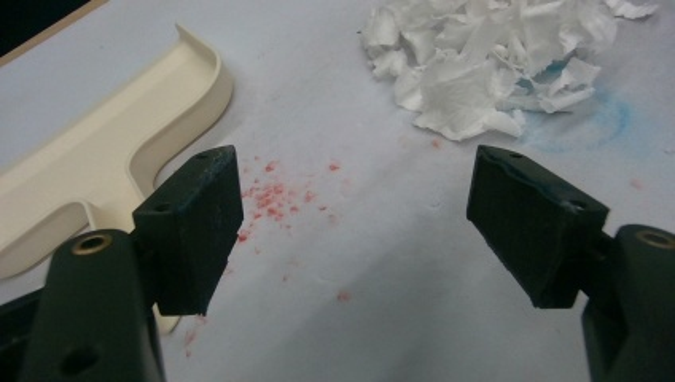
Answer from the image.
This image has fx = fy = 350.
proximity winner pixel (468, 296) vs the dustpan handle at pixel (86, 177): pixel (468, 296)
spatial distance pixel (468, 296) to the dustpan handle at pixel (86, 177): 21.1 cm
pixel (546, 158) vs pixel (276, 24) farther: pixel (276, 24)
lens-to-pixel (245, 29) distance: 24.1 cm
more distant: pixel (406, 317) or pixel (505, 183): pixel (406, 317)
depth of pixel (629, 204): 11.7 cm
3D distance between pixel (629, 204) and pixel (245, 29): 23.7 cm
